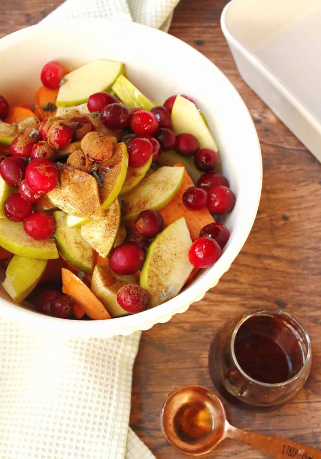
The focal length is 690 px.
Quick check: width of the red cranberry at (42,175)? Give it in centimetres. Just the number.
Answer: 1.6
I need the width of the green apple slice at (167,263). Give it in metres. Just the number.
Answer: 0.025
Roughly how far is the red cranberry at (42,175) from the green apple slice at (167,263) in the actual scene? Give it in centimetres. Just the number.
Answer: 7.9
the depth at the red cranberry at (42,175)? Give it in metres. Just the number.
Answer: 0.343
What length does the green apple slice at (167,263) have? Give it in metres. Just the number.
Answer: 0.049
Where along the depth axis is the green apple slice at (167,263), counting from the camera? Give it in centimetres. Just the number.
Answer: 36.0
